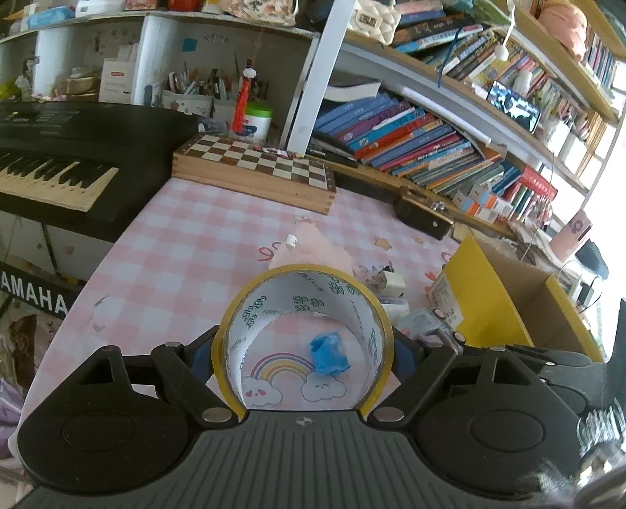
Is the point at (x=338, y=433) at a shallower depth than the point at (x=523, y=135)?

yes

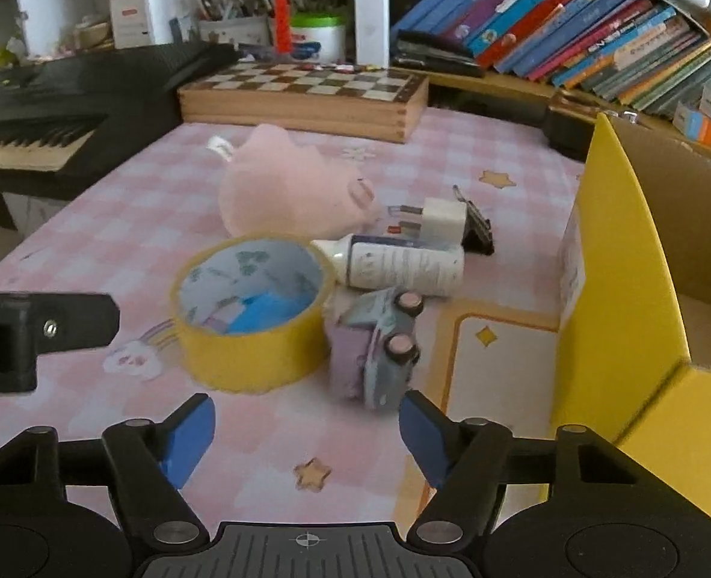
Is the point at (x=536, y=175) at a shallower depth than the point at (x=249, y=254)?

no

